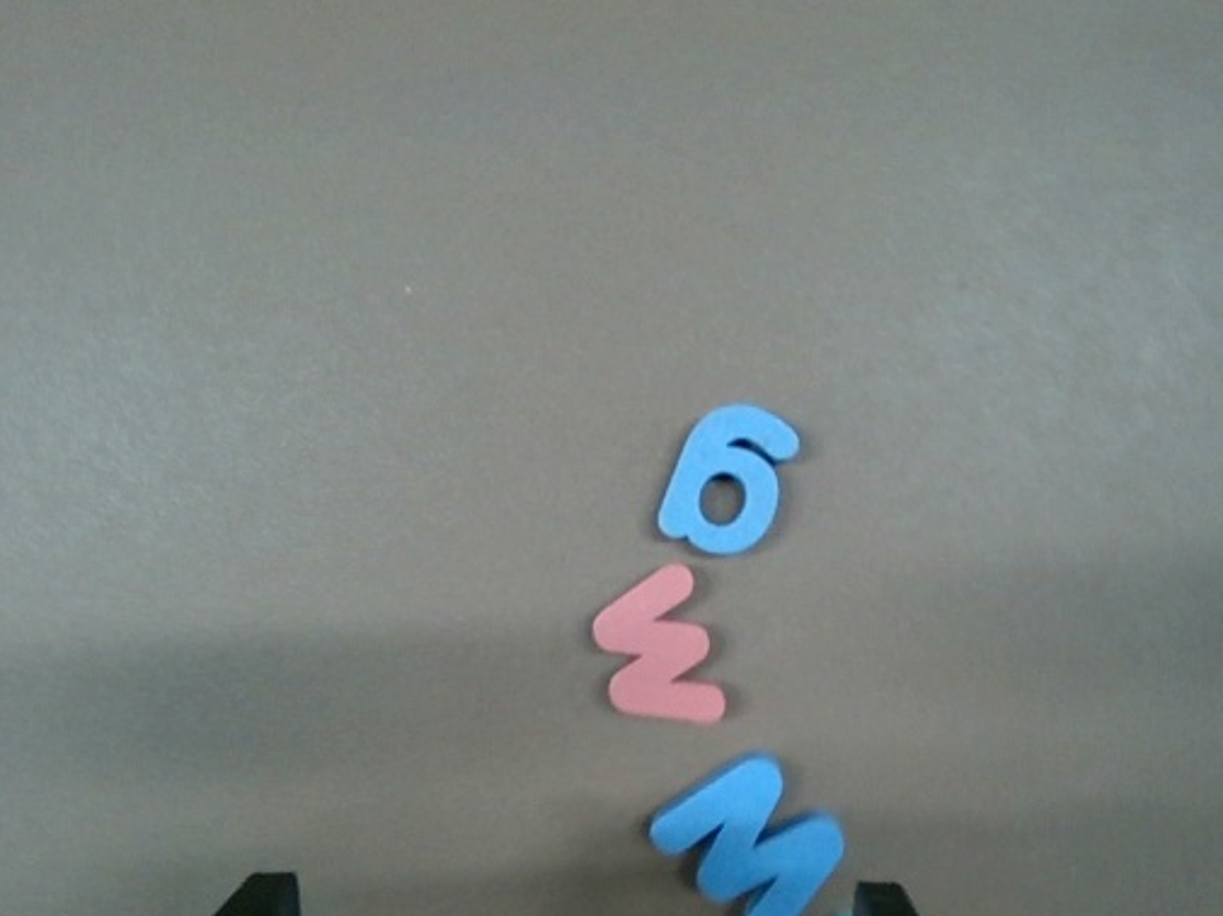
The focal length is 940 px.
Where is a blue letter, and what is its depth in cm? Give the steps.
Position in the image: (788, 863)
Opposite edges: (698, 785), (811, 899)
Apparent span = sqrt((811 - 698)**2 + (899 - 785)**2) = 161 px
True span ~ 3.5 cm
Distance = focal length * true span / apparent span = 940 * 3.5 / 161 = 20.4 cm
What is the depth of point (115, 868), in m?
0.224
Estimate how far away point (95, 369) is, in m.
0.216
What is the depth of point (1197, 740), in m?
0.206
